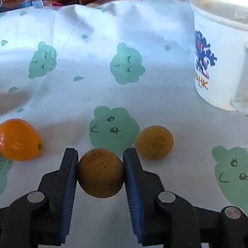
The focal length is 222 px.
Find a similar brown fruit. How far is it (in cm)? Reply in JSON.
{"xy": [154, 142], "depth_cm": 15.9}
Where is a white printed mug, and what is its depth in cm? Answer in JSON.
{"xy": [236, 55], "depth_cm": 15.4}
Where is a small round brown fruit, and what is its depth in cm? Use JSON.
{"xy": [101, 174], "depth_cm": 10.2}
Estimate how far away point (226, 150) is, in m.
0.161
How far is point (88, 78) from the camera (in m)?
0.270
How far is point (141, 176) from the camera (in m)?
0.092
